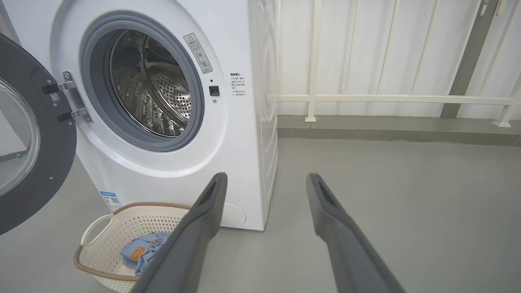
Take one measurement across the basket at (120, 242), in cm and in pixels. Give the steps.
Physical span ≈ 22.0 cm
Edge pixels: (95, 277), (150, 202)
Span in pixels = sqrt((150 - 95)^2 + (277 - 202)^2) = 93 px
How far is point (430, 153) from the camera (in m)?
0.97
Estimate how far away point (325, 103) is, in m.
1.31
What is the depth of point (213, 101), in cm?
45.2
